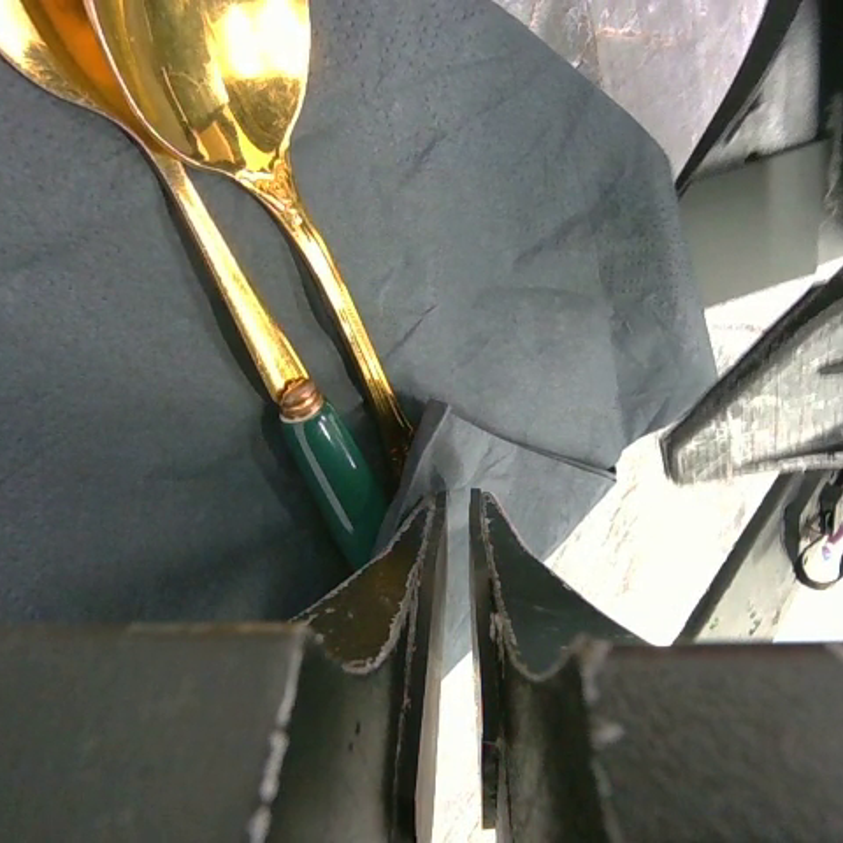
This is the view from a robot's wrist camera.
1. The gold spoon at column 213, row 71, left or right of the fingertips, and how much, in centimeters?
3.4 cm to the left.
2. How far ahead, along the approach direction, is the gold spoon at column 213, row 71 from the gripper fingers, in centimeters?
2.0 cm.
